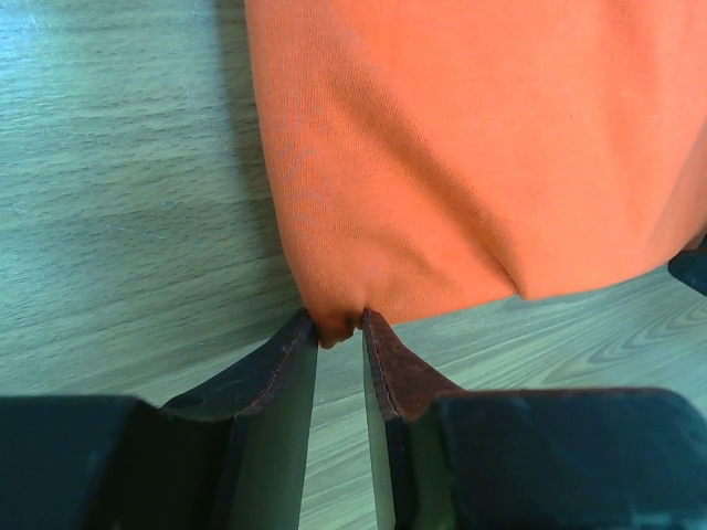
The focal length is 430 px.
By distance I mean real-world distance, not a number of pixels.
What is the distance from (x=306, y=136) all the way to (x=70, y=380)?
100mm

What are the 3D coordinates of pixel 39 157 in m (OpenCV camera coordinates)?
(-0.075, -0.027, 0.100)

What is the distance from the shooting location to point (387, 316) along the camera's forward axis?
0.151 metres

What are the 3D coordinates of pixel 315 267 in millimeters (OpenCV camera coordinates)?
(-12, -1, 130)

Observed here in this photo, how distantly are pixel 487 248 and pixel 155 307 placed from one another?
4.38 inches

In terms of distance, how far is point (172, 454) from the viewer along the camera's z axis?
4.6 centimetres

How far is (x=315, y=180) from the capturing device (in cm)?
11.9

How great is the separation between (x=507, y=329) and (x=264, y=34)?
166 millimetres

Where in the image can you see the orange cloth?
[465,154]

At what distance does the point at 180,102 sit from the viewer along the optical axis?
0.353 ft

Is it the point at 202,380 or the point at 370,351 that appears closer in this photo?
the point at 370,351

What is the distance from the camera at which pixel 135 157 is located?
109 millimetres

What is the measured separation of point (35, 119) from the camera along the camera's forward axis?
0.097m

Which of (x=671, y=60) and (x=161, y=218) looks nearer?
(x=161, y=218)

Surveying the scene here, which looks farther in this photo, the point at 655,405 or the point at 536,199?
the point at 536,199

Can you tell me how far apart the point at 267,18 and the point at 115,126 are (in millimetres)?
45

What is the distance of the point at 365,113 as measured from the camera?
4.51 inches

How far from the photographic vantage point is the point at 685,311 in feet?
0.933
